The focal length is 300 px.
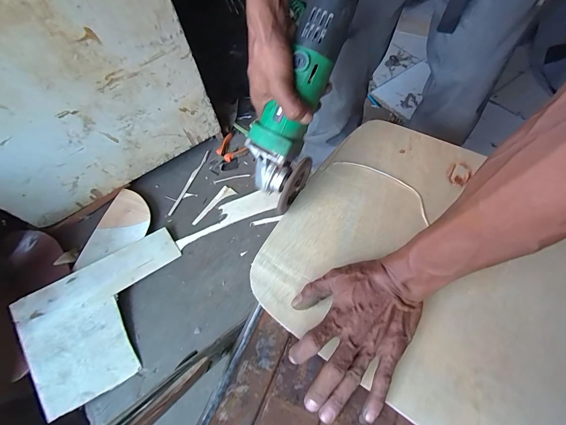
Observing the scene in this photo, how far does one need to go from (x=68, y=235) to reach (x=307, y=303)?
0.832 m

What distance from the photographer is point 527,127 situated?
20.6cm

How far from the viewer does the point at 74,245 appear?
2.810ft

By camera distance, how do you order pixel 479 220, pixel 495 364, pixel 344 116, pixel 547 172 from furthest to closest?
pixel 344 116, pixel 495 364, pixel 479 220, pixel 547 172

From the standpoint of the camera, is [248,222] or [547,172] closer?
[547,172]

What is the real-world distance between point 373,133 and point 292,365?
36.2cm

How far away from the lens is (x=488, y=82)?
471 millimetres

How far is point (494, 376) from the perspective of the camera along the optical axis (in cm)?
31.8

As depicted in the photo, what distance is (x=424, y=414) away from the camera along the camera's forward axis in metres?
0.308

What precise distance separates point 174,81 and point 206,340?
0.664 meters

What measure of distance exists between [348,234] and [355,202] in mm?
52

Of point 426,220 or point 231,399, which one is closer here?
point 231,399

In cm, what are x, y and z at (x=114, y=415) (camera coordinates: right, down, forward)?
(-36.7, 44.1, 67.6)

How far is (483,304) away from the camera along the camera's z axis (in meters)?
0.355

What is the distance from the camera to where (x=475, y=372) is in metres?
0.324

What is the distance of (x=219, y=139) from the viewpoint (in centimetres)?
102.6

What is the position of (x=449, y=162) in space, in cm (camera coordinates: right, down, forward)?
(25.2, -7.7, 44.2)

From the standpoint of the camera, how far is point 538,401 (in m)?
0.303

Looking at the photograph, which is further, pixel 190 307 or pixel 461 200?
pixel 190 307

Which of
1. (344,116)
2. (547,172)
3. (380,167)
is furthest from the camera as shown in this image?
(344,116)

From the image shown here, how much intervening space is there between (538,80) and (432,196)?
3.243ft

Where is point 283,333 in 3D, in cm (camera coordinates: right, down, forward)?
(0.1, 14.0, 35.4)

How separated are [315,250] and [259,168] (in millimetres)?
133
